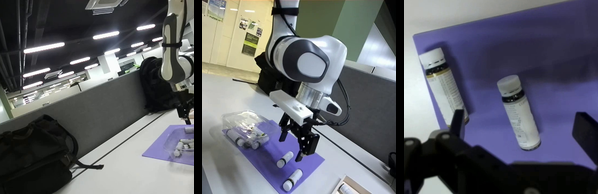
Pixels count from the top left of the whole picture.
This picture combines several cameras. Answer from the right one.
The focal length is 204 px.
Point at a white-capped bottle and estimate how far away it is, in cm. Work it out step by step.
Position in the image: (520, 113)
Endpoints: (506, 76), (533, 149)
Apparent size = √((533 − 506)² + (149 − 76)²) = 78 px
Physical size ≈ 8.0 cm
Depth = focal length × physical size / apparent size = 204 × 8.0 / 78 = 20.9 cm
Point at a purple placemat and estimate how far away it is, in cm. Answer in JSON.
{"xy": [492, 46], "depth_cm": 19.8}
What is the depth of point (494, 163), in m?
0.087
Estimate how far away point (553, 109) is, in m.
0.220
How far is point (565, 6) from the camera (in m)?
0.189
